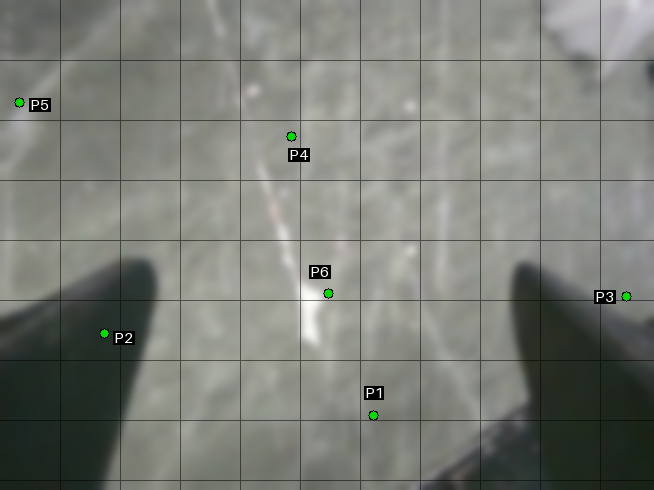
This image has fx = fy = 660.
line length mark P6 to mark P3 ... 11.1 inches
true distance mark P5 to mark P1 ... 10.2 inches
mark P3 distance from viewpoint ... 20.9 inches
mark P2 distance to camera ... 5.2 inches
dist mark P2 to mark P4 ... 10.3 inches
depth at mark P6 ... 15.3 inches
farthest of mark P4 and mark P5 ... Mark P4
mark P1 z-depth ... 15.8 inches
